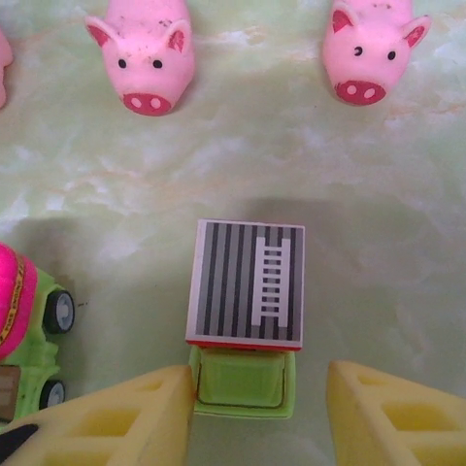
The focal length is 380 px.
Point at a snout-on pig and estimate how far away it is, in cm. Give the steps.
Location: (373, 34)
Edges: (322, 52), (411, 52)
Apparent span = 411 - 322 = 89 px
Actual span ≈ 3.0 cm
Distance from the camera = focal length × actual span / apparent span = 380 × 3.0 / 89 = 12.8 cm
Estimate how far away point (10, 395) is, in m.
0.091
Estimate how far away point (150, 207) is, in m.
0.130
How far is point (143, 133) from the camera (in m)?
0.138
